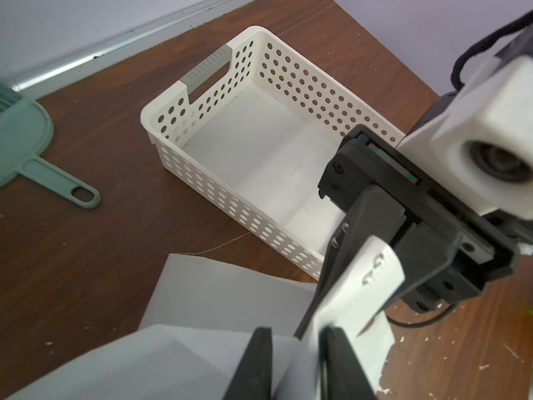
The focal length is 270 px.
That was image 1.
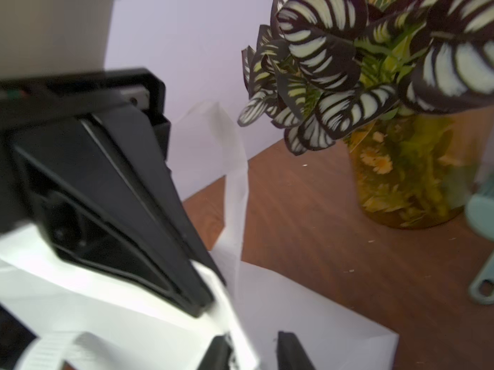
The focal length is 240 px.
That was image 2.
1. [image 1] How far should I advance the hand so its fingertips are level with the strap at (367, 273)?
0.9 centimeters
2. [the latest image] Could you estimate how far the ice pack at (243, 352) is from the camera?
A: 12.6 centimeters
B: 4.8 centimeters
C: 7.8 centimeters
C
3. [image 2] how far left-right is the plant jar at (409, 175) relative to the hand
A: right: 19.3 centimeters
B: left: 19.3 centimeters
A
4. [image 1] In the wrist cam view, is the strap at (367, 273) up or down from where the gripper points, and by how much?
up: 1.8 centimeters
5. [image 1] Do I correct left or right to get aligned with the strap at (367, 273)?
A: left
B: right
B
